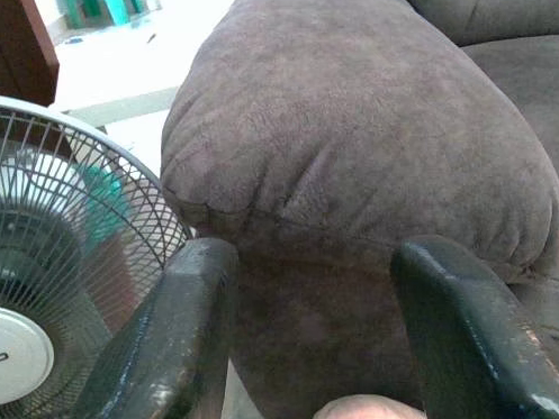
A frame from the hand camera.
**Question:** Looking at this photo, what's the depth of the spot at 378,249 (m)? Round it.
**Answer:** Around 0.25 meters.

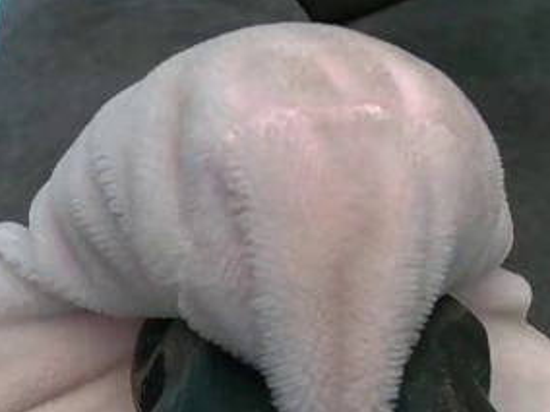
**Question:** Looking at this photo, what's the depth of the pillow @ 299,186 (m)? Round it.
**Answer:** Around 0.07 meters.

